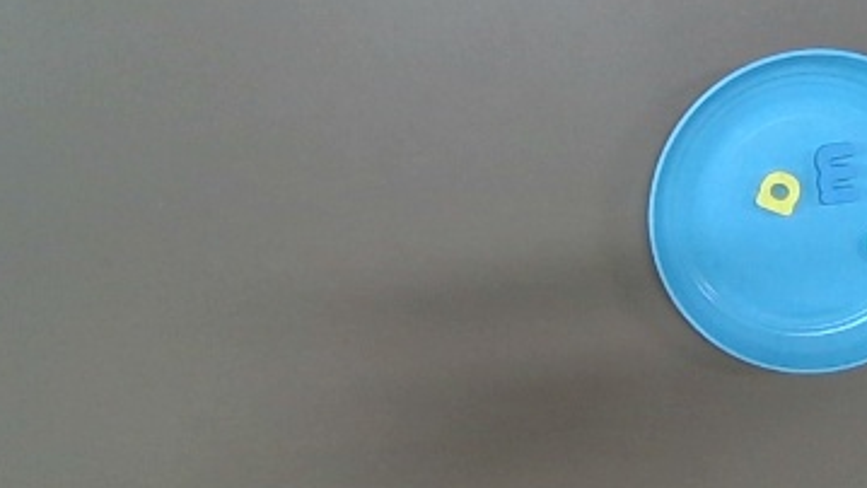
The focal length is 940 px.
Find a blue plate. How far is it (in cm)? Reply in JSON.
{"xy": [812, 206], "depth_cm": 57.6}
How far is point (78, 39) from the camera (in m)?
0.570
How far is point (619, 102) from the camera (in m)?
0.574
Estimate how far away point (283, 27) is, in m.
0.568
